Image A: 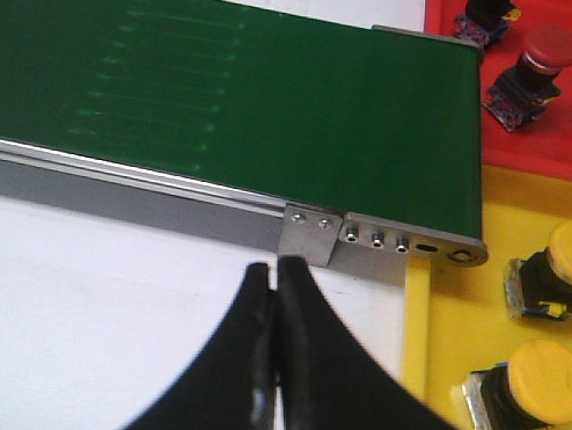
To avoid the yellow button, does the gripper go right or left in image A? Left
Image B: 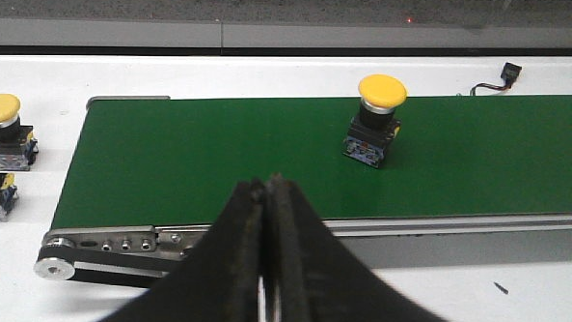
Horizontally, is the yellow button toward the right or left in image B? Right
